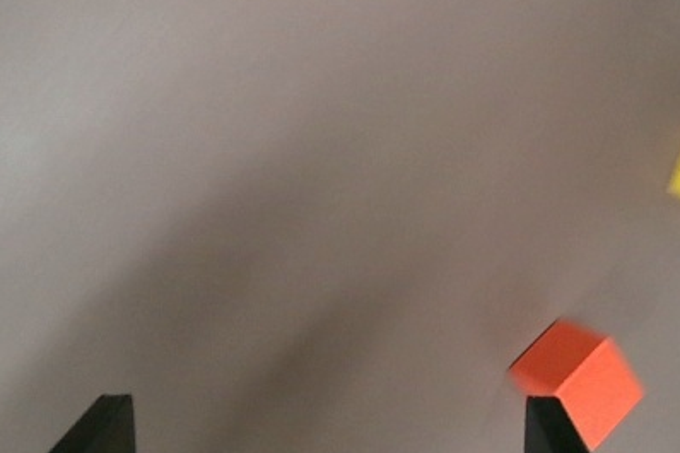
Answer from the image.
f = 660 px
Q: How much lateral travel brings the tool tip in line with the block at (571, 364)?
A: right: 5.0 inches
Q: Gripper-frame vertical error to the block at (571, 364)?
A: down: 3.2 inches
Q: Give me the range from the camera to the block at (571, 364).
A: ~15.5 inches
